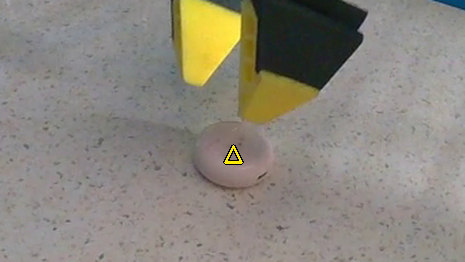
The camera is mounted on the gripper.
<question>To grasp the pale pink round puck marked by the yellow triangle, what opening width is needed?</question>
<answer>Approximately 49 millimetres.</answer>
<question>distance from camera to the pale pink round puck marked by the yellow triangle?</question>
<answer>About 320 millimetres from the camera.</answer>
